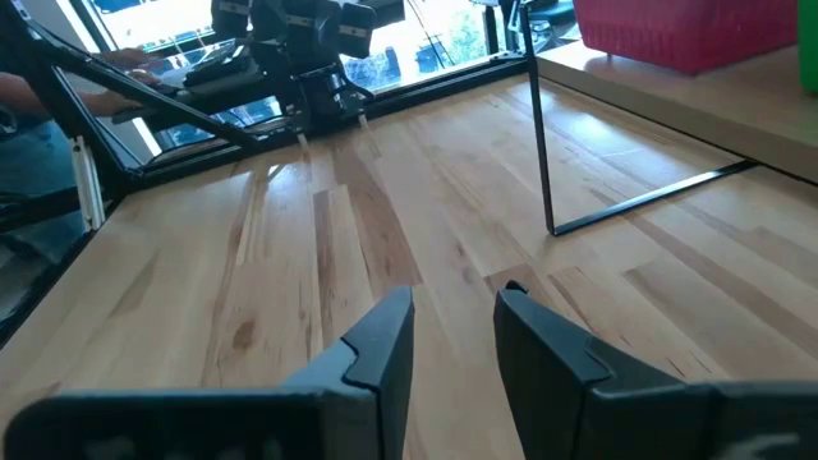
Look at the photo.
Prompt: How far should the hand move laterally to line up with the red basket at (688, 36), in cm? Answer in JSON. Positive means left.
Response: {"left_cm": -11.3}

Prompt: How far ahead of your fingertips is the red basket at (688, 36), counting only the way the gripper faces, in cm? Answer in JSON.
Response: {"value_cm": 11.1}

